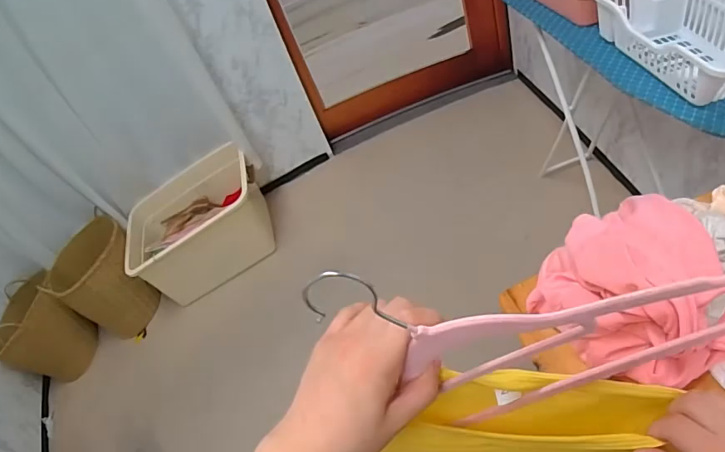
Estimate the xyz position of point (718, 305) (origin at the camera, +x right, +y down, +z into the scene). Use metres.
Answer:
(0.458, 0.087, 0.543)

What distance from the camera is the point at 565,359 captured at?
2.182 feet

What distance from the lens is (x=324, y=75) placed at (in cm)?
216.2

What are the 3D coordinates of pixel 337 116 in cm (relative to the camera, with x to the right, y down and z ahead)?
(-13.3, -48.7, 225.8)

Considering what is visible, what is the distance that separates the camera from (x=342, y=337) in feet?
1.100

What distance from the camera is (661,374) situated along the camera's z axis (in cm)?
57.5

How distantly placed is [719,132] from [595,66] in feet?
1.058

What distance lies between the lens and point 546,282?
709mm

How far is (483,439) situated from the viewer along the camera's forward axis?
0.343m

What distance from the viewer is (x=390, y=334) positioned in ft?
0.977

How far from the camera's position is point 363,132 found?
2.298 metres

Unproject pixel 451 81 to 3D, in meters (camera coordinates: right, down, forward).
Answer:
(0.365, -0.676, 2.295)

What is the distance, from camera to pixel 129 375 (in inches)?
79.67
